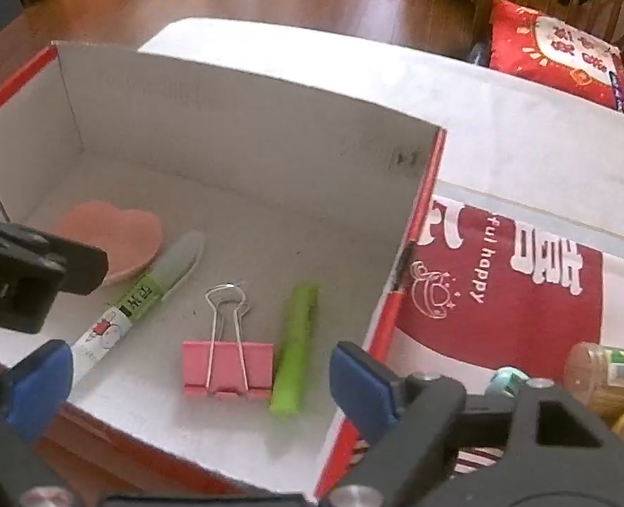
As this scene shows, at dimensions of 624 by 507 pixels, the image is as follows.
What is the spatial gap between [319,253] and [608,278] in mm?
232

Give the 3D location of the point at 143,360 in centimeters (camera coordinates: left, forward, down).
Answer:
(10.1, 30.3, 6.6)

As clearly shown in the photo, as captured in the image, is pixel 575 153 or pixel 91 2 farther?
pixel 91 2

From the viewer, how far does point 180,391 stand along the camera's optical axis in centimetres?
29.4

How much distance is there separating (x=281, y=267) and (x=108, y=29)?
1963mm

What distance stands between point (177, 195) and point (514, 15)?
3.198 ft

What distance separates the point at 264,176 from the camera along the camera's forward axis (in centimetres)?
36.5

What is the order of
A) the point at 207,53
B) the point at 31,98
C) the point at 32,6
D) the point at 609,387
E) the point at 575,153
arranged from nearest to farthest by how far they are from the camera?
the point at 609,387, the point at 31,98, the point at 575,153, the point at 207,53, the point at 32,6

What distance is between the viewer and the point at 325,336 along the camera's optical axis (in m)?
0.323

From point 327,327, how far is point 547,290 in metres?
0.167

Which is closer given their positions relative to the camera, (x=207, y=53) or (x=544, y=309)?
(x=544, y=309)

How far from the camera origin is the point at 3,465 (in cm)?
5.8

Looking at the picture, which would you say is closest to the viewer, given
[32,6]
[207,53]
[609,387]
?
[609,387]

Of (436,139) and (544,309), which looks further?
(544,309)

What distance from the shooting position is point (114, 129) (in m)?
0.378

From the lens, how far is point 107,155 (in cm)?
40.3

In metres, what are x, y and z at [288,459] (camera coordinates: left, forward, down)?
(0.009, 0.276, 0.114)

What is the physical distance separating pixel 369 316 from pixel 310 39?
333 mm

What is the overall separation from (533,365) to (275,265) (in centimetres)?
18.8

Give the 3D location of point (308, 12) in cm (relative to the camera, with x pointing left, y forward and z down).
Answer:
(-1.9, 203.7, -99.8)

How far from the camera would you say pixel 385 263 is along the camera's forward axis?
0.360 m

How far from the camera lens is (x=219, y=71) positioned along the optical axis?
312 mm

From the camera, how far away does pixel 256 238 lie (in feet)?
1.199
